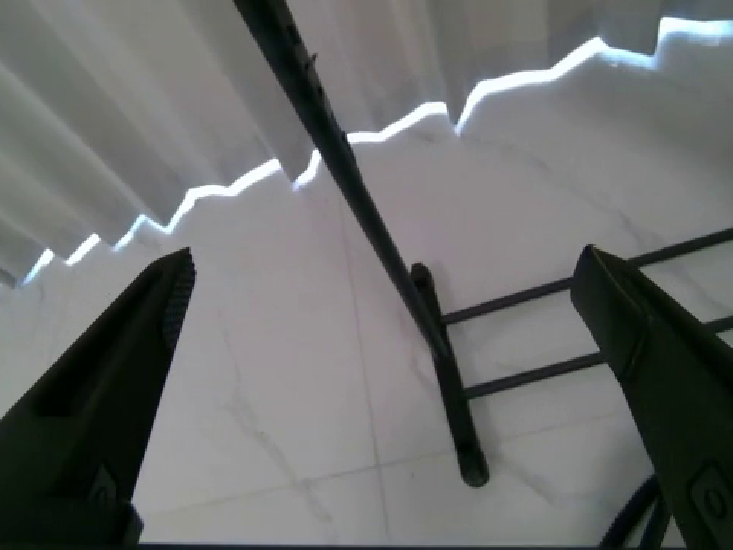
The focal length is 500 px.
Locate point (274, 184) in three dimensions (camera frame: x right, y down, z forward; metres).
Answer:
(-0.235, -0.229, 1.254)

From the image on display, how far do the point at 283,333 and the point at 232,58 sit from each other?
1.889 ft

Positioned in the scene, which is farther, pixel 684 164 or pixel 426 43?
pixel 426 43

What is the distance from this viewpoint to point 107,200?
1245 millimetres

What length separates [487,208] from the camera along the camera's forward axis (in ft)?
3.347

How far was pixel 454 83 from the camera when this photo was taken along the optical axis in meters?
1.140

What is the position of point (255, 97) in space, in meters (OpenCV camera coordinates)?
(-0.244, -0.391, 1.086)

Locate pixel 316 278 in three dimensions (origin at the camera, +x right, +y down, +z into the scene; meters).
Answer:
(-0.105, 0.009, 1.049)

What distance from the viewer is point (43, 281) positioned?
133.1cm

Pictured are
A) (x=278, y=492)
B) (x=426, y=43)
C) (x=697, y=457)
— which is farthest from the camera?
(x=426, y=43)

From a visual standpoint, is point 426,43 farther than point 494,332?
Yes

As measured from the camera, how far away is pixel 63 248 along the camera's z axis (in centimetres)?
132.9

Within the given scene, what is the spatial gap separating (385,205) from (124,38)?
24.68 inches

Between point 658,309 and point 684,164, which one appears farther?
point 684,164

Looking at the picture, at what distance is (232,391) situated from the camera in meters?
0.961

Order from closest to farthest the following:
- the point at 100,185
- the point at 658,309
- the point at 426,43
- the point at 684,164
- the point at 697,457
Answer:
1. the point at 697,457
2. the point at 658,309
3. the point at 684,164
4. the point at 426,43
5. the point at 100,185

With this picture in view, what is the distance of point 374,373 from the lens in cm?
89.3

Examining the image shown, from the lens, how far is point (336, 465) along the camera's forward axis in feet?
2.697

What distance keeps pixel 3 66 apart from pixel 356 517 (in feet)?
3.462

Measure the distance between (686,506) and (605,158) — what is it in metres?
0.974

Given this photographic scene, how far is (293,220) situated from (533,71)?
2.135 ft

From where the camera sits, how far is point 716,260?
82.3 centimetres

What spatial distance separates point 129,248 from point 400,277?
3.130 feet
